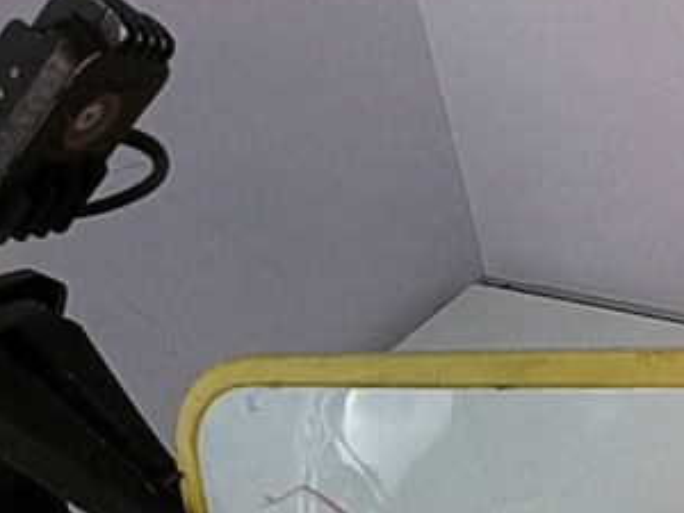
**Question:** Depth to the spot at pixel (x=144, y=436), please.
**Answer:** approximately 0.174 metres

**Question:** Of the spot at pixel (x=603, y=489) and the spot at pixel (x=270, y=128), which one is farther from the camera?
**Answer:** the spot at pixel (x=270, y=128)

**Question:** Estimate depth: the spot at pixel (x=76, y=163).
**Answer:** approximately 0.165 metres

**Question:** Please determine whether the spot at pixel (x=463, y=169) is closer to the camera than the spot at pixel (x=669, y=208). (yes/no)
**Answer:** no

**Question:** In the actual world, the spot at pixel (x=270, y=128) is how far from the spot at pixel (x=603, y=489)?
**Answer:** approximately 0.546 metres

